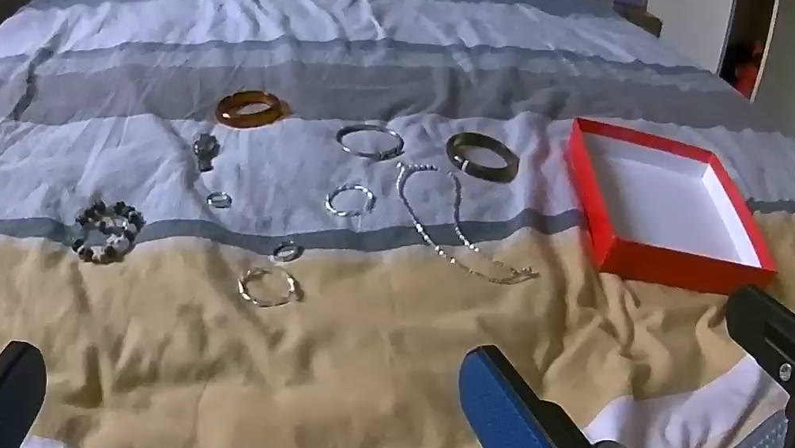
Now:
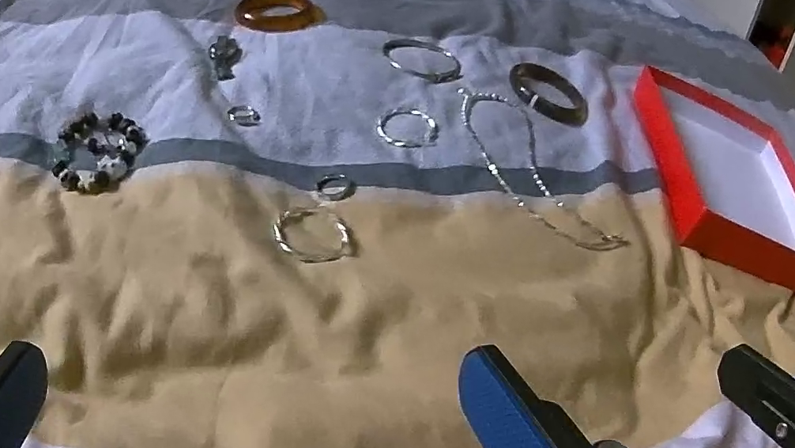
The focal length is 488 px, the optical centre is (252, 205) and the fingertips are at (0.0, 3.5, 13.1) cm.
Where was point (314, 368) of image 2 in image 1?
[266, 381]
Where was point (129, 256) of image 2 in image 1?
[132, 309]
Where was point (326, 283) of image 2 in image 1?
[275, 322]
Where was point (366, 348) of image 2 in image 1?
[304, 366]
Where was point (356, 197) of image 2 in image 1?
[303, 258]
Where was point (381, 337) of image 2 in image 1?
[315, 358]
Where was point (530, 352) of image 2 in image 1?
[435, 366]
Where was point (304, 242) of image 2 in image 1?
[261, 293]
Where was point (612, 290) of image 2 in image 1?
[515, 315]
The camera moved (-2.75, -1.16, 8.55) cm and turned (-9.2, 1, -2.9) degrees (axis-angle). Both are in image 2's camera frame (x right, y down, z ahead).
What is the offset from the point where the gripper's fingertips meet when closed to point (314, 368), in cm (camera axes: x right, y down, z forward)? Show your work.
In image 1: (266, 381)
Lens distortion: small
Without the rotation = (266, 381) rotated by (9.2, -1, 2.9) degrees = (250, 297)
Parallax in y = 297 - 368 = -71 px
Pixels from centre = 297 - 205 = 92 px
Depth = (focal length × move down - pixels from centre × move ahead) / parallax = (488 × (-1.16) - 92 × 8.55) / (-71) = (-566.08 - 786.6) / (-71) = -1352.68 / (-71) = 19.1 cm
Right of the camera ≈ 2.5 cm
Down from the camera ≈ 6.6 cm
From the fingertips = (right, down, depth) - fingertips = (2.5, 6.6, 19.1) - (0.0, 3.5, 13.1) = (2.5, 3.1, 6.0) cm
Is that point where the fingertips would close? no
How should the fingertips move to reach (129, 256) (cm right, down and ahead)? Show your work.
In image 1: (132, 309)
Lens distortion: too large to triangulate
Depth by eye ≈ 24.1 cm
Right of the camera = (x - centre x) × depth / focal length = (129 - 252) × 24.1 / 488 = -6.1 cm
Down from the camera = (y - centre y) × depth / focal length = (256 - 205) × 24.1 / 488 = 2.5 cm
From the fingertips = (right, down, depth) - fingertips = (-6.1, 2.5, 24.1) - (0.0, 3.5, 13.1) = (-6.1, -1.0, 11.0) cm
Is that point where the fingertips would close? no
